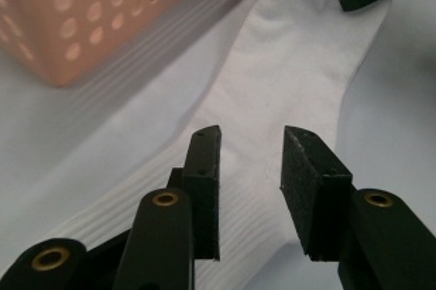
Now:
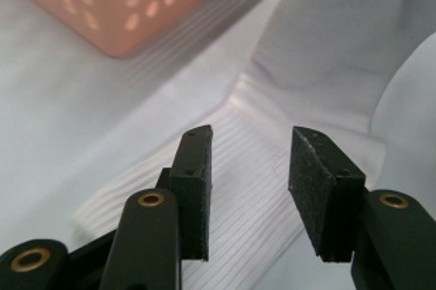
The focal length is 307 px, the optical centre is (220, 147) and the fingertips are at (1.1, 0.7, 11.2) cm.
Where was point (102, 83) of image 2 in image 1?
[45, 115]
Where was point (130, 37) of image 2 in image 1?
[74, 65]
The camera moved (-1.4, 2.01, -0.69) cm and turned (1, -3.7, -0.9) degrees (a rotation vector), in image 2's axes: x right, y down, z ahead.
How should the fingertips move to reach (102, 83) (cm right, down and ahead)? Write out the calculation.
Match in image 1: (45, 115)
Lens distortion: small
Corrected for the turn = (45, 115) rotated by (-1, 3.7, 0.9) degrees = (71, 119)
Shift in y = 119 − 83 = 36 px
Pixels from centre = 119 − 147 = -28 px
Depth = (focal length × move down − pixels from centre × move ahead) / shift = (307 × 2.01 − (-28) × (-0.69)) / 36 = (617.07 − 19.32) / 36 = 597.75 / 36 = 16.6 cm
Right of the camera = (x − centre x) × depth / focal length = (102 − 220) × 16.6 / 307 = -6.4 cm
Down from the camera = (y − centre y) × depth / focal length = (83 − 147) × 16.6 / 307 = -3.5 cm
From the fingertips = (right, down, depth) − fingertips = (-6.4, -3.5, 16.6) − (1.1, 0.7, 11.2) = (-7.5, -4.2, 5.4) cm
Is that point where the fingertips would close? no
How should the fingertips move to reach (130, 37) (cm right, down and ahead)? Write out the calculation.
Match in image 1: (74, 65)
Lens distortion: small
Corrected for the turn = (74, 65) rotated by (-1, 3.7, 0.9) degrees = (99, 71)
Shift in y = 71 − 37 = 34 px
Pixels from centre = 71 − 147 = -76 px
Depth = (focal length × move down − pixels from centre × move ahead) / shift = (307 × 2.01 − (-76) × (-0.69)) / 34 = (617.07 − 52.44) / 34 = 564.63 / 34 = 16.6 cm
Right of the camera = (x − centre x) × depth / focal length = (130 − 220) × 16.6 / 307 = -4.9 cm
Down from the camera = (y − centre y) × depth / focal length = (37 − 147) × 16.6 / 307 = -5.9 cm
From the fingertips = (right, down, depth) − fingertips = (-4.9, -5.9, 16.6) − (1.1, 0.7, 11.2) = (-6.0, -6.6, 5.4) cm
Is that point where the fingertips would close? no
